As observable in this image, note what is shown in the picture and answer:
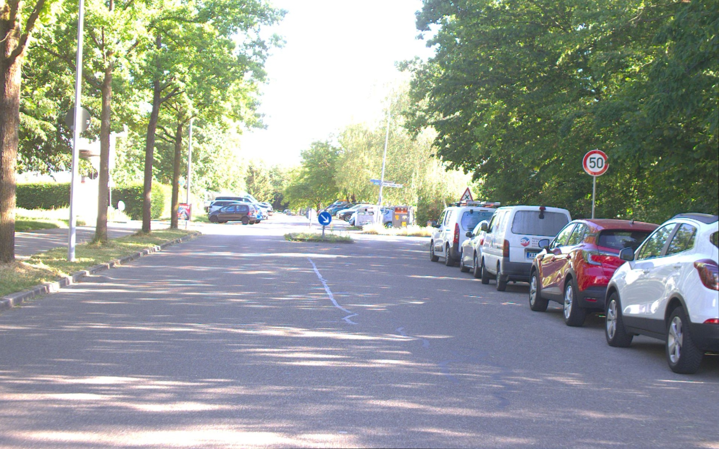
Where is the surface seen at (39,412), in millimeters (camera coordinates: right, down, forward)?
(-2287, 1381, 9245)

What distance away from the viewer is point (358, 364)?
1241cm

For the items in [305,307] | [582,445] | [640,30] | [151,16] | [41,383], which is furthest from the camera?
[151,16]

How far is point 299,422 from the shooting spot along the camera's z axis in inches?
361

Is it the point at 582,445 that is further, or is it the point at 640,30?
the point at 640,30

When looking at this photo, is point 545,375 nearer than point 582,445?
No

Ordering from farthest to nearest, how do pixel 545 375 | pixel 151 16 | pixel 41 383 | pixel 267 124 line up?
pixel 267 124, pixel 151 16, pixel 545 375, pixel 41 383

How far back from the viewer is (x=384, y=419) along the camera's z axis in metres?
9.32

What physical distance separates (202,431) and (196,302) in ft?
36.6

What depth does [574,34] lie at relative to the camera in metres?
33.7

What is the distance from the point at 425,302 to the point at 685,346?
8283mm

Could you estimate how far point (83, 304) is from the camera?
62.3 feet

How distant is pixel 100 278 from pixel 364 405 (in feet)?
51.6

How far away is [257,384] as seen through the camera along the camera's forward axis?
35.7 feet

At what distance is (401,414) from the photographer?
958 cm

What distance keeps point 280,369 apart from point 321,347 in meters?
2.01

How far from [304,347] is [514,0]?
2894cm

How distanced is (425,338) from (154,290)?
26.5 ft

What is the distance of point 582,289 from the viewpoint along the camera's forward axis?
724 inches

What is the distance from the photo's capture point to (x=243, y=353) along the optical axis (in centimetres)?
1319

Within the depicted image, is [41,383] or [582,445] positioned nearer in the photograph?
[582,445]

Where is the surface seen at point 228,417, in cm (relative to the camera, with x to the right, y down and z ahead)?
(-92, 142, 927)

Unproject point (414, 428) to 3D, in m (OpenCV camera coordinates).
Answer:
(0.40, 1.43, 8.84)
